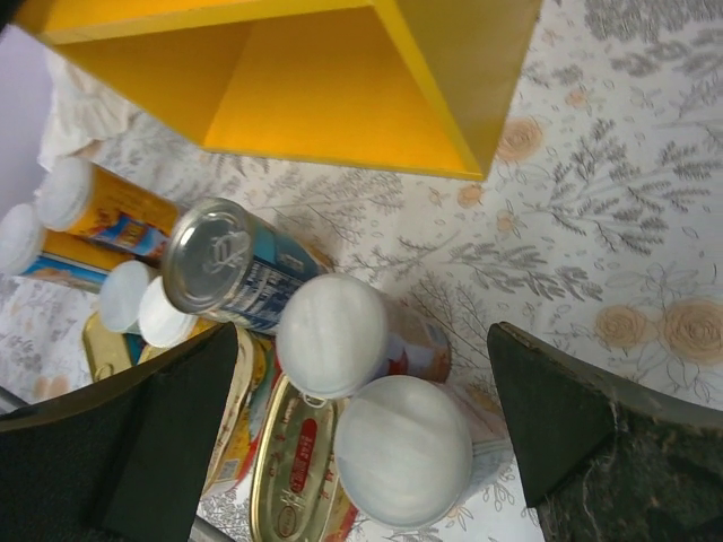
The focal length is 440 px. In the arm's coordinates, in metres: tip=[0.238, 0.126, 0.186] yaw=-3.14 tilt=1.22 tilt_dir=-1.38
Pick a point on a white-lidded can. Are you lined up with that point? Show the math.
White-lidded can: pixel (415, 454)
Spot straight below the gripper: (490, 373)
Gap right in the image ≈ -0.009 m
Gap up in the image ≈ -0.043 m
Image right, in the arm's axes = (cos(yaw), sin(yaw)) = (cos(-3.14), sin(-3.14)) = (-1.000, -0.002)
Image up, in the arm's axes = (-sin(yaw), cos(yaw)) = (0.002, -1.000)
Move = gap right × image right + gap up × image up = -0.009 × (-1.000, -0.002) + (-0.043) × (0.002, -1.000) = (0.009, 0.043) m
Goal = tip + move = (0.238, 0.126) + (0.009, 0.043) = (0.247, 0.169) m
Length of the move = √(0.009² + 0.043²) = 0.044 m
Lined up (within 0.02 m)? 0.044 ≥ 0.02, so no
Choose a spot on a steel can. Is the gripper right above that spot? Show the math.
Steel can: pixel (232, 270)
Spot straight below the gripper: (490, 373)
Gap right in the image ≈ -0.141 m
Gap up in the image ≈ 0.065 m
Image right, in the arm's axes = (cos(yaw), sin(yaw)) = (cos(-3.14), sin(-3.14)) = (-1.000, -0.002)
Image up, in the arm's axes = (-sin(yaw), cos(yaw)) = (0.002, -1.000)
Move = gap right × image right + gap up × image up = -0.141 × (-1.000, -0.002) + 0.065 × (0.002, -1.000) = (0.141, -0.065) m
Goal = tip + move = (0.238, 0.126) + (0.141, -0.065) = (0.379, 0.061) m
Length of the move = √(0.141² + (-0.065)²) = 0.155 m
Lined up (within 0.02 m)? 0.155 ≥ 0.02, so no
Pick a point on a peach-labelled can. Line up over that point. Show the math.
Peach-labelled can: pixel (86, 202)
Spot straight below the gripper: (490, 373)
Gap right in the image ≈ -0.280 m
Gap up in the image ≈ 0.135 m
Image right, in the arm's axes = (cos(yaw), sin(yaw)) = (cos(-3.14), sin(-3.14)) = (-1.000, -0.002)
Image up, in the arm's axes = (-sin(yaw), cos(yaw)) = (0.002, -1.000)
Move = gap right × image right + gap up × image up = -0.280 × (-1.000, -0.002) + 0.135 × (0.002, -1.000) = (0.280, -0.134) m
Goal = tip + move = (0.238, 0.126) + (0.280, -0.134) = (0.518, -0.008) m
Length of the move = √(0.280² + (-0.134)²) = 0.310 m
Lined up to begin with (within 0.02 m)? 0.310 ≥ 0.02, so no
